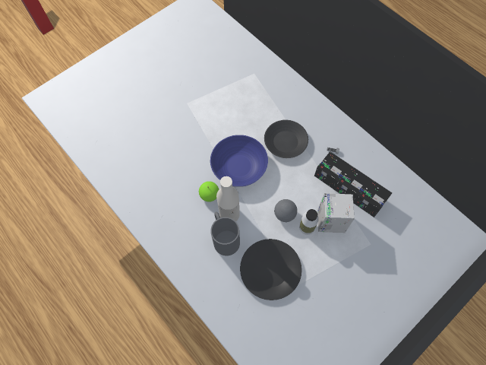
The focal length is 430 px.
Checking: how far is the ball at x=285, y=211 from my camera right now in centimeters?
122 cm

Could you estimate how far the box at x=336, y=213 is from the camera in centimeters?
115 cm

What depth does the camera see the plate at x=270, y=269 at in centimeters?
121 cm

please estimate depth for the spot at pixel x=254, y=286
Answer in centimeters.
118 cm

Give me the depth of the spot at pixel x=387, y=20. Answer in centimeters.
122 cm

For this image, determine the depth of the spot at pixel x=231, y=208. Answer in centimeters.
117 cm

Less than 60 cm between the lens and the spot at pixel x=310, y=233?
no

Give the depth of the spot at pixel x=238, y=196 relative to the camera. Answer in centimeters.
115 cm

